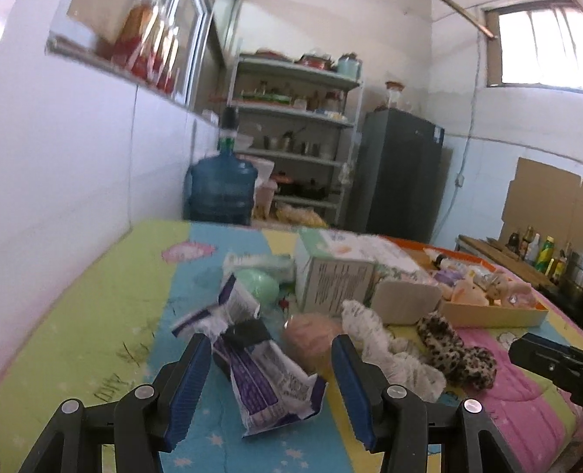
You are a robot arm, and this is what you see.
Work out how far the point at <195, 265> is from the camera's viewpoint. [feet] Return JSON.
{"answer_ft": 1.1}
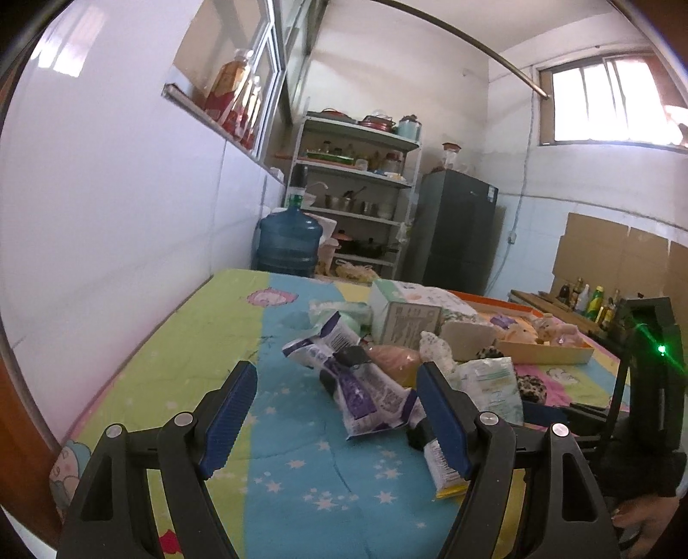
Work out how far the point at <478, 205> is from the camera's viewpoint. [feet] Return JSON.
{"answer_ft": 6.3}
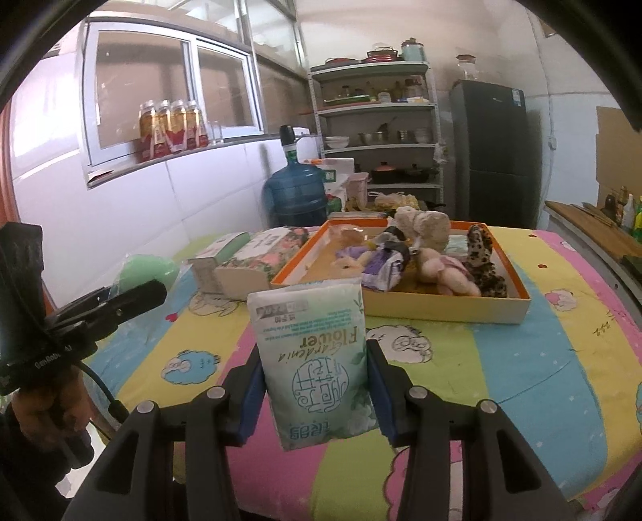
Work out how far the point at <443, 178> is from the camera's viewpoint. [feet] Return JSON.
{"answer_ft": 6.2}
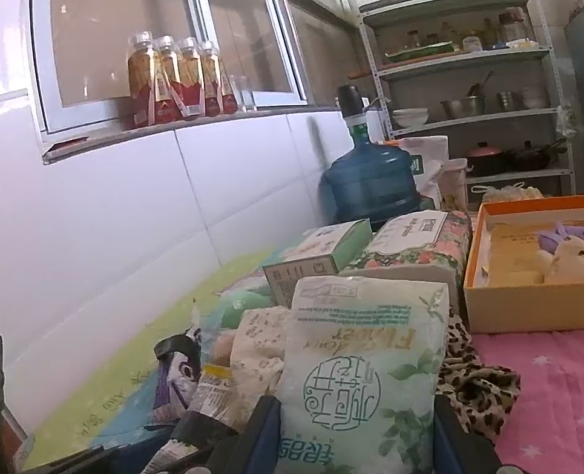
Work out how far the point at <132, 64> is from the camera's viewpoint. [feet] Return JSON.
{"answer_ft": 1.9}
